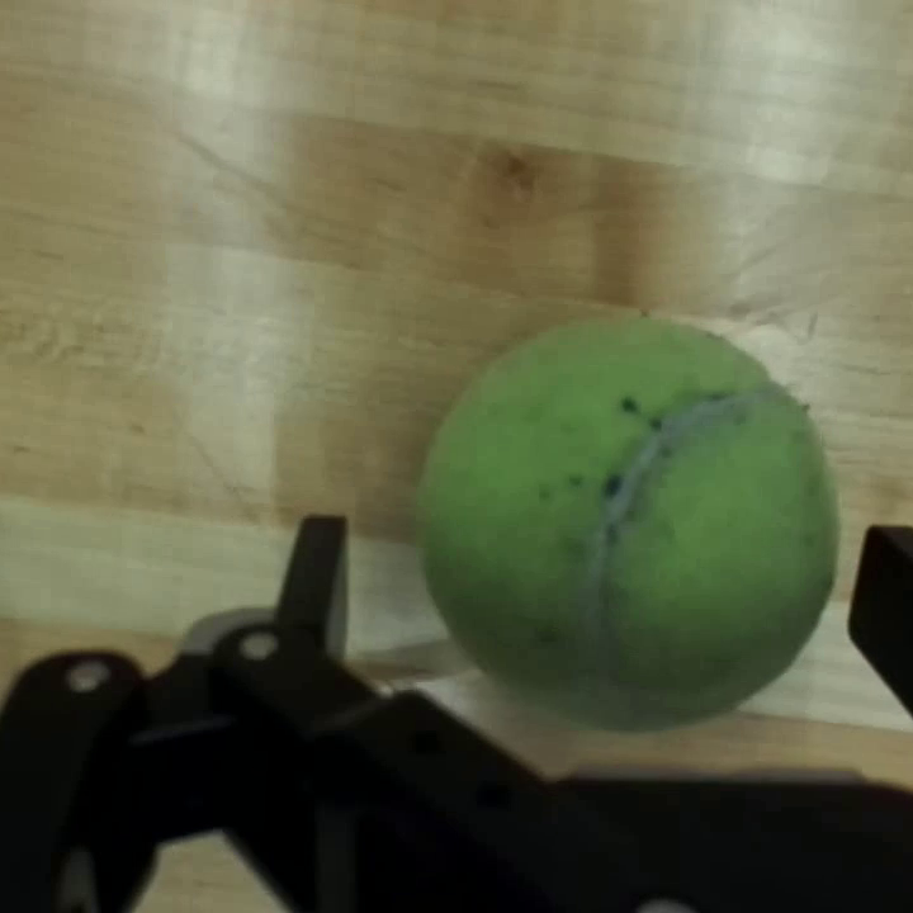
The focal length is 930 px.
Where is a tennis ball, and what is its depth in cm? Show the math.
Pixel: (630, 496)
Endpoints: (421, 545), (836, 502)
Size in pixels = √((836 - 421)² + (545 - 502)²) = 417 px
Physical size ≈ 6.3 cm
Distance from the camera = focal length × physical size / size in pixels = 930 × 6.3 / 417 = 14.1 cm
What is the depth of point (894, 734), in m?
0.20
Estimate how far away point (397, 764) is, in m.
0.09
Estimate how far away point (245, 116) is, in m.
0.17
